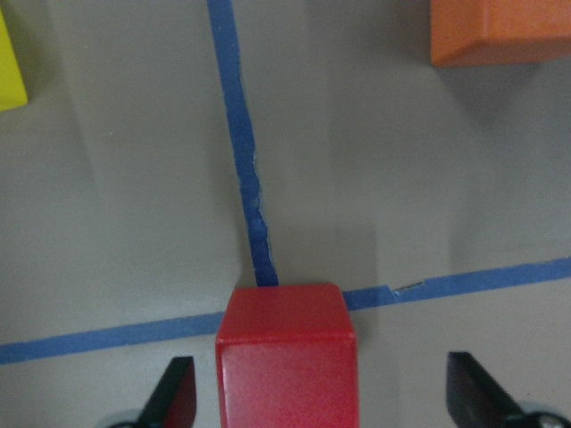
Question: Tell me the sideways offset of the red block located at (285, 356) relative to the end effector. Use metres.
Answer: About 0.012 metres to the left.

